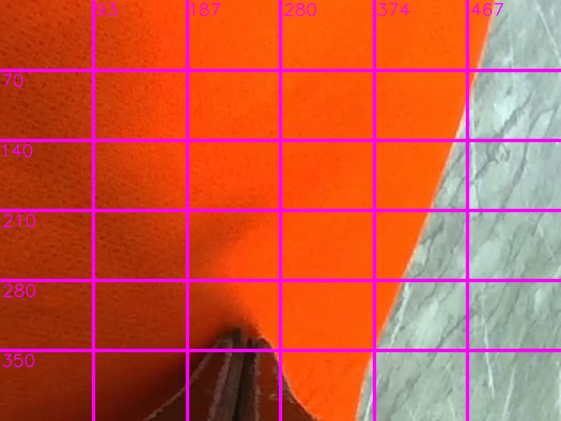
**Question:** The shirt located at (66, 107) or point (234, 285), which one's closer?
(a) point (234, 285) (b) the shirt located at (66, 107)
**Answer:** b

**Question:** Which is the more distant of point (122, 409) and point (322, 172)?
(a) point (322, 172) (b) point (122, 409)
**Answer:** a

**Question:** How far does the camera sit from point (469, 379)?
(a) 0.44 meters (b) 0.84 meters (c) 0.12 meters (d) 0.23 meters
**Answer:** d

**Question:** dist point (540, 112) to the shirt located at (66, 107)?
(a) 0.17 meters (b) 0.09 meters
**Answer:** a

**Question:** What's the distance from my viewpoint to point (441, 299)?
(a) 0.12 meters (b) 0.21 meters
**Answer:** b

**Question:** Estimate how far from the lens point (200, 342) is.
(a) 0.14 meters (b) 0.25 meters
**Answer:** a

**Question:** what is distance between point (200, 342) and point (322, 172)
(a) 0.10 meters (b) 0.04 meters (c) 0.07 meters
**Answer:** b

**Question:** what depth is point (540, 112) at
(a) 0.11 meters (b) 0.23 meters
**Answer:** b

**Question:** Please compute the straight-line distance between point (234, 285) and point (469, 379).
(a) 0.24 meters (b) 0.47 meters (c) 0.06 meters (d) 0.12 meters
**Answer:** d

